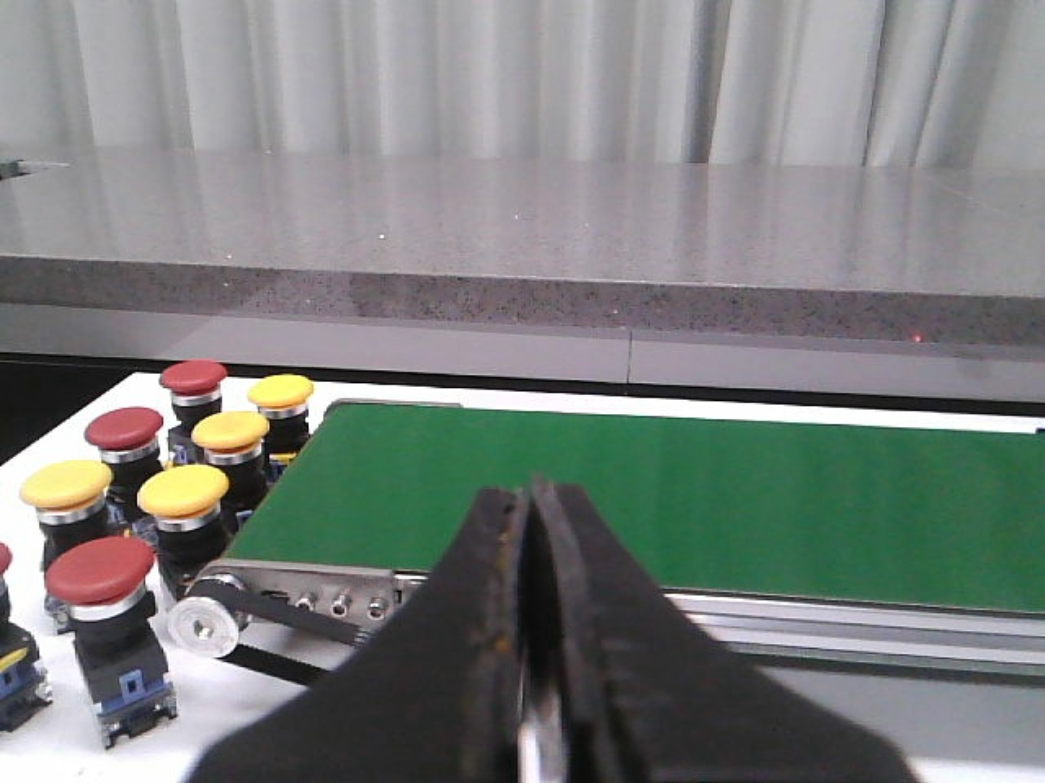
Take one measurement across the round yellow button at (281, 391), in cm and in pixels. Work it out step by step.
True size: about 3.7 cm
Opposite edges: (249, 391), (312, 391)
Size in pixels = 312 - 249 = 63 px
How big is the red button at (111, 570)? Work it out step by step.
True size: about 3.7 cm
Opposite edges: (48, 570), (147, 570)
Size in pixels = 147 - 48 = 99 px
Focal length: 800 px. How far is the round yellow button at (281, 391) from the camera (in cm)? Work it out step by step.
Depth = focal length * true size / size in pixels = 800 * 3.7 / 63 = 47.0 cm
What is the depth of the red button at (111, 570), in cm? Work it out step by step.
Depth = focal length * true size / size in pixels = 800 * 3.7 / 99 = 29.9 cm
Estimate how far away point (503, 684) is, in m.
0.070
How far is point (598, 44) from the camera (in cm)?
115.7
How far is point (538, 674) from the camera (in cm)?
10.9
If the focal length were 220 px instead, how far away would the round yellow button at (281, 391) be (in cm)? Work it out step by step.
Depth = focal length * true size / size in pixels = 220 * 3.7 / 63 = 12.9 cm
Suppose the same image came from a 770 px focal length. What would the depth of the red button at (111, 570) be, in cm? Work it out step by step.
Depth = focal length * true size / size in pixels = 770 * 3.7 / 99 = 28.8 cm
